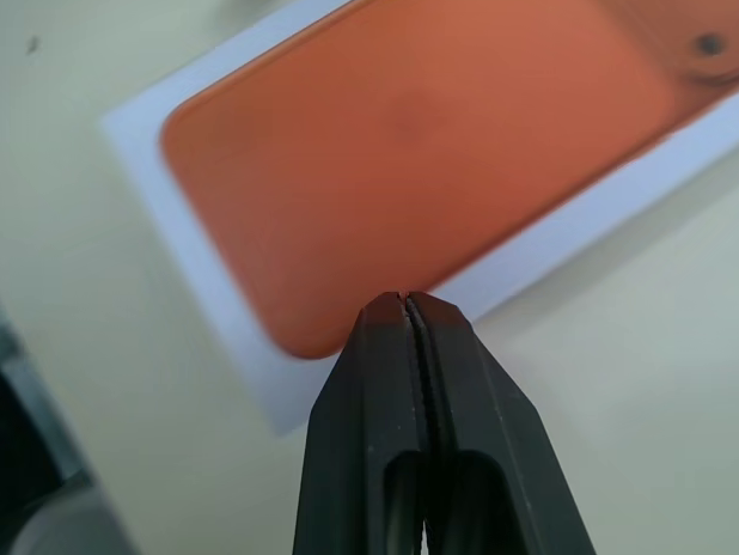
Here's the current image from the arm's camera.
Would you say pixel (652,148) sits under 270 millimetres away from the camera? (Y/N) Y
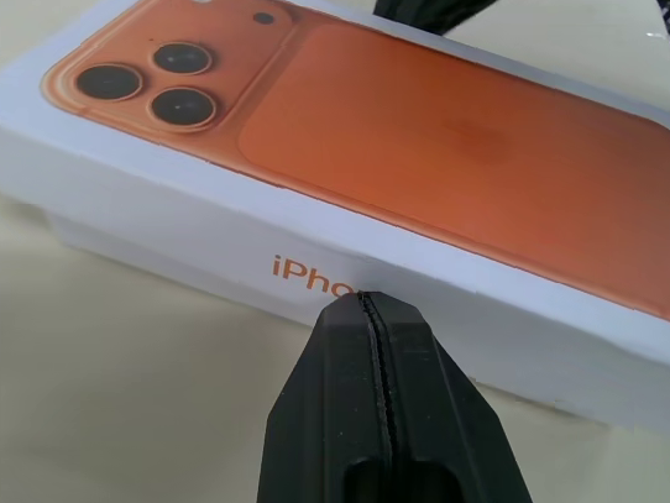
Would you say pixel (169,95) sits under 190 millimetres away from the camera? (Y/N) Y
